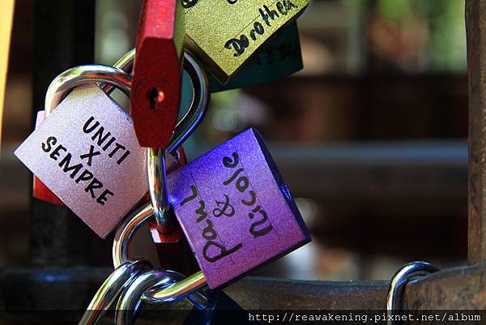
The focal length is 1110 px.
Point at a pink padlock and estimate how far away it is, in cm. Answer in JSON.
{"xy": [88, 158], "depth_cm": 36.1}
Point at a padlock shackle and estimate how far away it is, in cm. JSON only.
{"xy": [198, 94], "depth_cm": 36.5}
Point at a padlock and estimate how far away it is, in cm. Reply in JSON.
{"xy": [226, 215], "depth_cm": 34.1}
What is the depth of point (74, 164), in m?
0.361
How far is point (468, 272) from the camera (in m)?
0.309
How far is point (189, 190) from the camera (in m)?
0.348
